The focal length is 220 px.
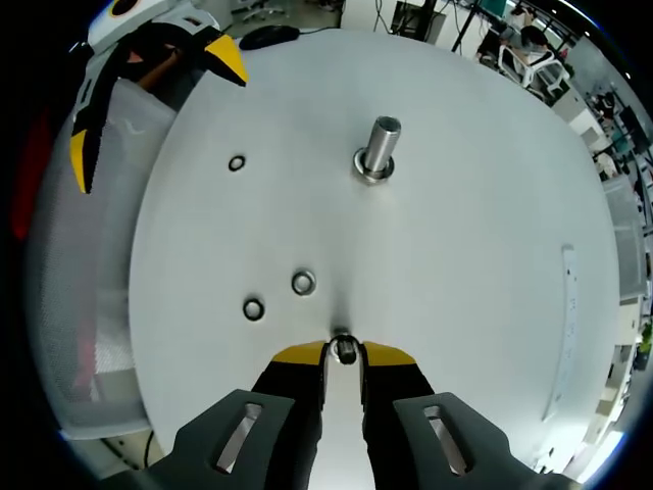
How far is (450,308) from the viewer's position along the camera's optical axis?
16.6 cm

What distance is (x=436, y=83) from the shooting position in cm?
23.0

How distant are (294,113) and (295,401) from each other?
0.25 meters

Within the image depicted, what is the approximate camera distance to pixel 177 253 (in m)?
0.17

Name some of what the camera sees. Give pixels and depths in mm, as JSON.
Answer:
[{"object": "large bolt", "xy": [377, 148], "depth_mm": 143}, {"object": "small washer", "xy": [346, 350], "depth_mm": 119}]

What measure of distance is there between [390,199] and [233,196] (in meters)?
0.14

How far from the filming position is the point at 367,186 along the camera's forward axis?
0.19 m

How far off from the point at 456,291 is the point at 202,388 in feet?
0.82

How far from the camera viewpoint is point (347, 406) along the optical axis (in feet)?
0.48

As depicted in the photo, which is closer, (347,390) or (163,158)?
(347,390)

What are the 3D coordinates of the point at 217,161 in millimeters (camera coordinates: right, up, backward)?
(-120, 91, -189)

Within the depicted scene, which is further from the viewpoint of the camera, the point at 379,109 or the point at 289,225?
the point at 379,109

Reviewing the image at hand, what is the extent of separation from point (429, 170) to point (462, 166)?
0.05 metres

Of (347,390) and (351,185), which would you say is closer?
(347,390)

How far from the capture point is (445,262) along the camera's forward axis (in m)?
0.17

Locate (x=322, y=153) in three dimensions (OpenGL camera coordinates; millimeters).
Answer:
(-10, 91, -192)

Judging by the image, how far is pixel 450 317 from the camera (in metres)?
0.16

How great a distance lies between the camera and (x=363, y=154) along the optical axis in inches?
6.81
